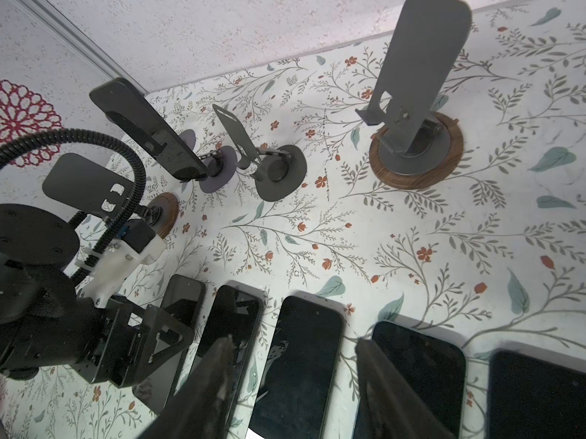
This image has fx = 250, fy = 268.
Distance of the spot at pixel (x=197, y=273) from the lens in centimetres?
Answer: Around 35.6cm.
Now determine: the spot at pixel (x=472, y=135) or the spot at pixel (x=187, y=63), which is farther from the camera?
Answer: The spot at pixel (x=187, y=63) is the more distant one.
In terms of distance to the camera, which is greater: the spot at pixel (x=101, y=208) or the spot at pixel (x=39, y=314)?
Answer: It's the spot at pixel (x=101, y=208).
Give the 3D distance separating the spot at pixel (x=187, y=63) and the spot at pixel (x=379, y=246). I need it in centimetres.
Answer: Roughly 60.4cm.
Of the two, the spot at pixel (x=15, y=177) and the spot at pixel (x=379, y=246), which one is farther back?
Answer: The spot at pixel (x=15, y=177) sits farther back.
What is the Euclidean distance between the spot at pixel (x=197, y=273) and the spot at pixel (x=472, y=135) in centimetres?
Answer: Roughly 37.3cm in a straight line.
